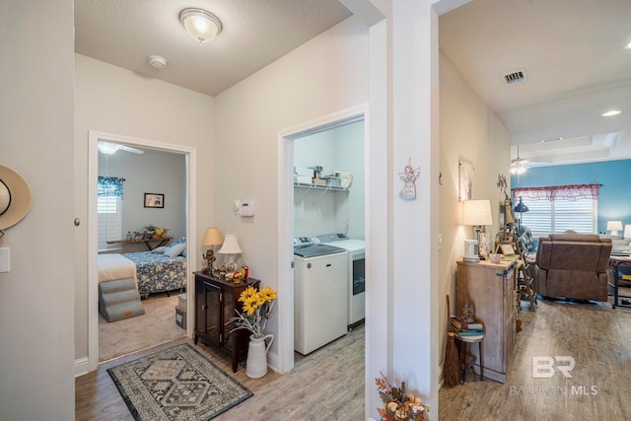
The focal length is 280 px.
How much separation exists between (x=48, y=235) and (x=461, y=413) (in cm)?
262

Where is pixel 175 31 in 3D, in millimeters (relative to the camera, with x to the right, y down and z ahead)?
(-1086, -1387, 2146)

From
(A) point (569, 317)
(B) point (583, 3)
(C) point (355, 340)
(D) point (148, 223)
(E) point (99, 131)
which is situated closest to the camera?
(B) point (583, 3)

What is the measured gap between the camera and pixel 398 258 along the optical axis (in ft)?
5.49

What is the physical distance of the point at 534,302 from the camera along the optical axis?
4.12m

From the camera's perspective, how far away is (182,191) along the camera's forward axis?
6852mm

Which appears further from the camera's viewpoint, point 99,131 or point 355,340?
point 355,340

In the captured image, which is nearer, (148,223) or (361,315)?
(361,315)

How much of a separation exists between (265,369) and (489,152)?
3672 millimetres

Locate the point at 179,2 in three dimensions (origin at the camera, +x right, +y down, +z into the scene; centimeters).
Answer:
(-91, -139, 186)

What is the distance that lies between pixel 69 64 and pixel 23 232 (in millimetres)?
729

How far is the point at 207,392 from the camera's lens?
212 centimetres

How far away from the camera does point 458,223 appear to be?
8.89 ft

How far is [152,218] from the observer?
631cm

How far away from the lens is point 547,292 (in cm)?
443

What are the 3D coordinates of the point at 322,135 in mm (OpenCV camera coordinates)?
(108, -1095, 4059)

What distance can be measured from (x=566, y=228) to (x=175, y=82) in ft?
29.7

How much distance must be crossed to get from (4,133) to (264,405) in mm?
2105

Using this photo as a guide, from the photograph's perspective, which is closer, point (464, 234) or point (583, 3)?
point (583, 3)

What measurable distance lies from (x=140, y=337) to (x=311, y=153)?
302cm

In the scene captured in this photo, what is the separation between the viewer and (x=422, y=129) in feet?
5.14

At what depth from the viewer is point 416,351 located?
1.58 metres

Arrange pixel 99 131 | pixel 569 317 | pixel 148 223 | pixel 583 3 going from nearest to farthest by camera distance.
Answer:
pixel 583 3 → pixel 99 131 → pixel 569 317 → pixel 148 223
